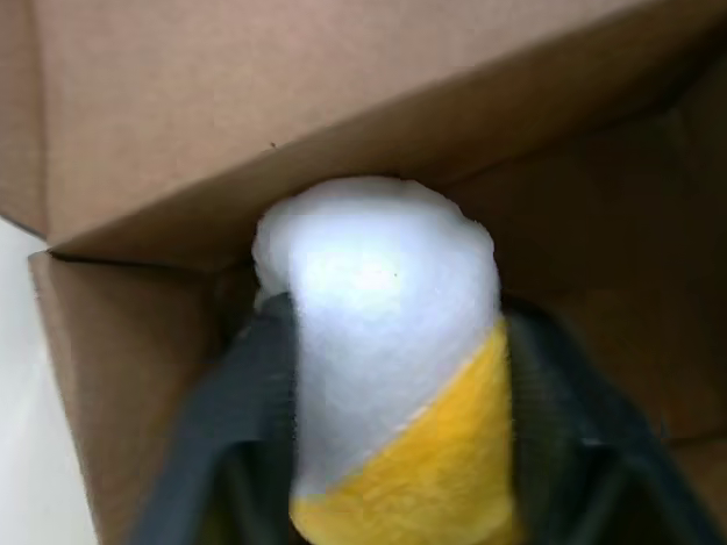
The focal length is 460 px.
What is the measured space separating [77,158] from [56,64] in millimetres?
21

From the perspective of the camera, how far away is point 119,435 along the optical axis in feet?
0.246

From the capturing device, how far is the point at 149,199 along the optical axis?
0.069 metres

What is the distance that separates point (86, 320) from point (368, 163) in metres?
0.054

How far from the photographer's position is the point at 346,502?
76mm

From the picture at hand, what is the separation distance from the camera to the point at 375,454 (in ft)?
0.232

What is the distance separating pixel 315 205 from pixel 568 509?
58 mm

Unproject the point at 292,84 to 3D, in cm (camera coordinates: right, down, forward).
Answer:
(-1.0, -2.7, 6.5)

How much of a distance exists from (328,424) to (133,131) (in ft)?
0.185

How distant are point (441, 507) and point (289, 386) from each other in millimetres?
32

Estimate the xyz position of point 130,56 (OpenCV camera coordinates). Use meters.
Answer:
(-0.039, -0.036, 0.076)

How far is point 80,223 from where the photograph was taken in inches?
2.83

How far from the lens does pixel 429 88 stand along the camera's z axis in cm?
6.2

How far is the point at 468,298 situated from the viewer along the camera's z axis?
7.3 cm

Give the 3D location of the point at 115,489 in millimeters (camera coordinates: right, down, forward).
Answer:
(-39, 34, 72)

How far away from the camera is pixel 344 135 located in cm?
6.8

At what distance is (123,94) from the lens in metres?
0.076

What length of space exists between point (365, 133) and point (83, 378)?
0.194 feet
